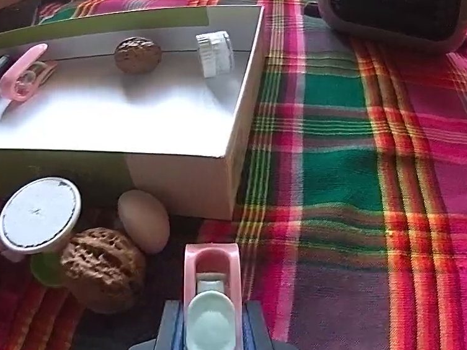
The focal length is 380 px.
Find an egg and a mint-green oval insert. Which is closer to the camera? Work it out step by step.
Egg: at (143, 218), depth ≈ 13.3 cm
Mint-green oval insert: at (211, 327), depth ≈ 10.7 cm
Comparison: 10.7 < 13.3
Closer to the camera: mint-green oval insert
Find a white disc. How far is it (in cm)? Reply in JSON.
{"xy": [40, 215], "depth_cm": 12.8}
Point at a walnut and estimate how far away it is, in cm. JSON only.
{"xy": [102, 268], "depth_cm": 11.9}
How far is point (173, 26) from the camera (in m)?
0.234
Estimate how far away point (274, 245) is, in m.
0.143
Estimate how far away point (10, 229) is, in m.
0.126
